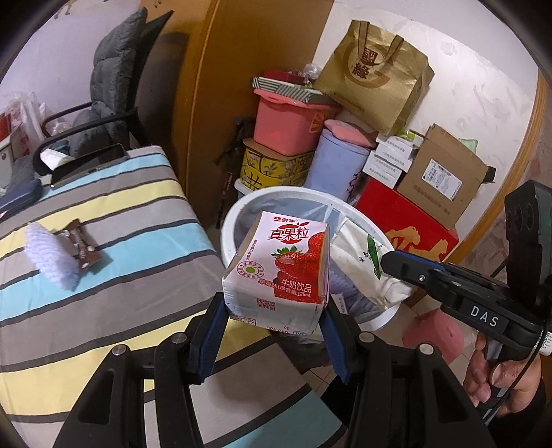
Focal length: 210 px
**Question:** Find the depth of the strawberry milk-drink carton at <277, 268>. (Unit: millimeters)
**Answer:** Somewhere near 110 millimeters.

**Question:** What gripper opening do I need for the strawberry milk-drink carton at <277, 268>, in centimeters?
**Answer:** That'd be about 5.2 centimeters.

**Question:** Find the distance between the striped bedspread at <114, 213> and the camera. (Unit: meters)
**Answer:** 0.205 meters or so.

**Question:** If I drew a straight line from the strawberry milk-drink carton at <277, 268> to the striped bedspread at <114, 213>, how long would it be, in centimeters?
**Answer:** They're about 22.3 centimeters apart.

